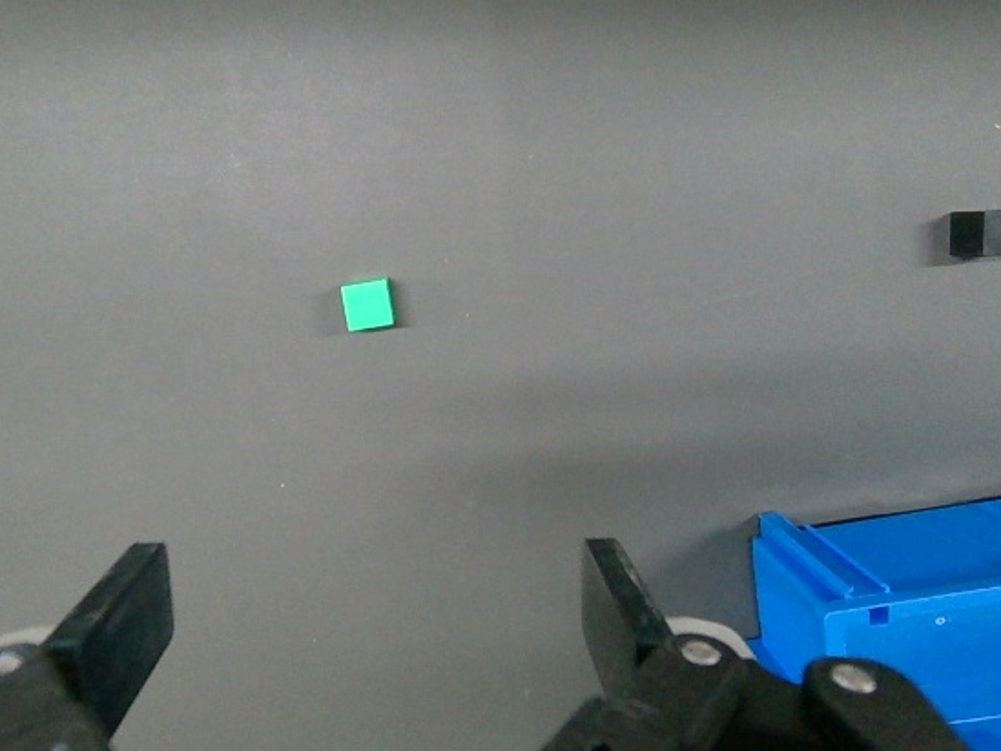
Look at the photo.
If this camera image were flipped horizontally twice, which side of the green cube at x=367, y=305 would the black cube at x=967, y=236 be on: right or left?

right

Which object has less sideways clearance from the picture's left border, the black cube at x=967, y=236 or the green cube at x=367, y=305?

the green cube

